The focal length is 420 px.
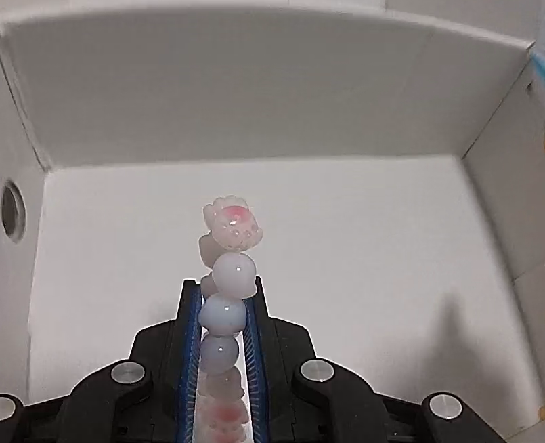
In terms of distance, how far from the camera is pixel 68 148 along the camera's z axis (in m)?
0.234

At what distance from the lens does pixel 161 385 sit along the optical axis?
77 millimetres

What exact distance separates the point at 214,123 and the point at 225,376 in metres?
0.168

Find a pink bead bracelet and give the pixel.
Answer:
[227, 286]

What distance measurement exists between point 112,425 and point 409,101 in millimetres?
254

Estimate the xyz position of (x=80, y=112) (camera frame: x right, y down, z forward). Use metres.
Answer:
(-0.108, -0.062, 0.212)

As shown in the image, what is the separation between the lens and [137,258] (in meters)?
0.232

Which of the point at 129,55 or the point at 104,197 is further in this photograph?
the point at 104,197

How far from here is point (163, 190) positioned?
257 millimetres

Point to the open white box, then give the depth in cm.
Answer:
[223,90], 22.3 cm

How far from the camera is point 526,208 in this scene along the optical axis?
0.836 ft

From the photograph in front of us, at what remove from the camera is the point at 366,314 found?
0.790ft

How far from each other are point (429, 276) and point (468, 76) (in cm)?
13.3

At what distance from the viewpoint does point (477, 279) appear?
0.266m

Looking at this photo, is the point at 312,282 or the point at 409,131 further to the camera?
the point at 409,131

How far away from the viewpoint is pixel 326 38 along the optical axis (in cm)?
20.4

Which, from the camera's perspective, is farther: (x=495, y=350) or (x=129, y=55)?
(x=495, y=350)

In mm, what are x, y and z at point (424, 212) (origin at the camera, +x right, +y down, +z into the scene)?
(110, -5, 287)

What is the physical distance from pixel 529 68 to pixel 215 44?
0.210 meters
